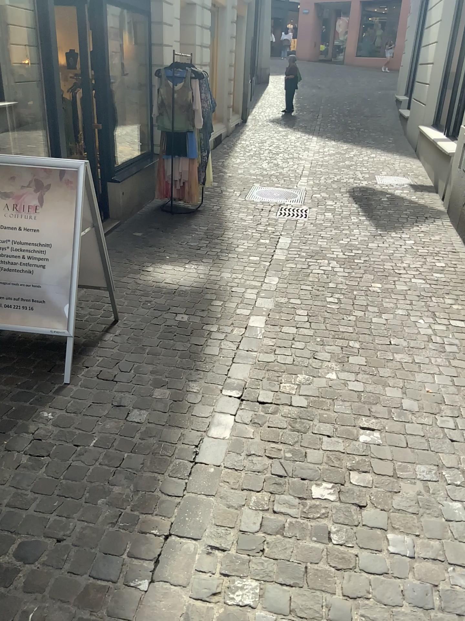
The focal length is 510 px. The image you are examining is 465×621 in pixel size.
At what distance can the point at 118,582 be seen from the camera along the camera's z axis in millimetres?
1681

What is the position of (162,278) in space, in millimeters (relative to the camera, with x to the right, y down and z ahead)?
(-566, -202, 4203)

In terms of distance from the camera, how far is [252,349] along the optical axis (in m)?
3.19

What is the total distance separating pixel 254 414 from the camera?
2562 mm

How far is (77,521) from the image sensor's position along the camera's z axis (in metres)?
1.90

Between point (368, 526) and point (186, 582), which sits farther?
point (368, 526)

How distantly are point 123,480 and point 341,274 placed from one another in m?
2.93

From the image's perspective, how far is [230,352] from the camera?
10.4 ft

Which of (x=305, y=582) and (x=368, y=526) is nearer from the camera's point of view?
(x=305, y=582)

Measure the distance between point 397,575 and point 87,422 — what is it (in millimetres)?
1474

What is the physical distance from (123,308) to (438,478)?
91.1 inches

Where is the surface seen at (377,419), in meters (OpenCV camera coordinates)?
(0.73, 0.58, 2.56)

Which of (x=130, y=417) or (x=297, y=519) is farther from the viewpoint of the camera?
(x=130, y=417)

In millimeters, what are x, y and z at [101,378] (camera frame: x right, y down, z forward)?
(-708, 407, 2805)

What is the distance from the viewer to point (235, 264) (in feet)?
15.1

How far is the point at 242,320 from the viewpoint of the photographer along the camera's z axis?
11.7ft

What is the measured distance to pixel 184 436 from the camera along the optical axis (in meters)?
2.39

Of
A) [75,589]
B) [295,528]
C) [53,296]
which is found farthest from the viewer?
[53,296]

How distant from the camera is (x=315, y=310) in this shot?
148 inches

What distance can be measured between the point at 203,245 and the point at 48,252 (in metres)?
2.42

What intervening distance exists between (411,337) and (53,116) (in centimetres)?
325

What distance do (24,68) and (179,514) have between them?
11.4 feet

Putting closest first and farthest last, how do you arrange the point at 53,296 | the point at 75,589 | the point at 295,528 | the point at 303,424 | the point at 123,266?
the point at 75,589 < the point at 295,528 < the point at 303,424 < the point at 53,296 < the point at 123,266
